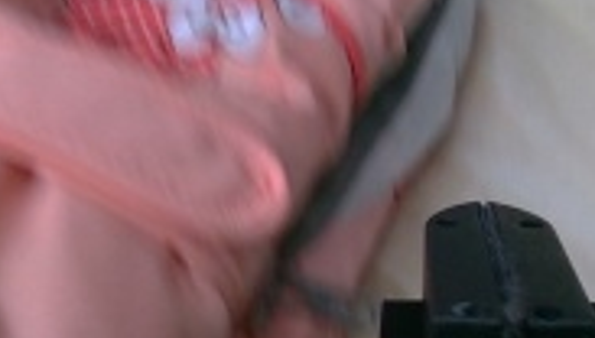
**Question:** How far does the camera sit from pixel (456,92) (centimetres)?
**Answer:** Maybe 20.1 centimetres.

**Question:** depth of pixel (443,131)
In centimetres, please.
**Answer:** 19.5 centimetres, roughly.

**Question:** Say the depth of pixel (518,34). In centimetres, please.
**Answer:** Estimated at 20.5 centimetres.

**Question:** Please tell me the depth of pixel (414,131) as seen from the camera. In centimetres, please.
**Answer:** Depth: 19.3 centimetres.

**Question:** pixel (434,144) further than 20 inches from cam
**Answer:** No

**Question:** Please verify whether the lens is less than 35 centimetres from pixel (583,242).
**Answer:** Yes

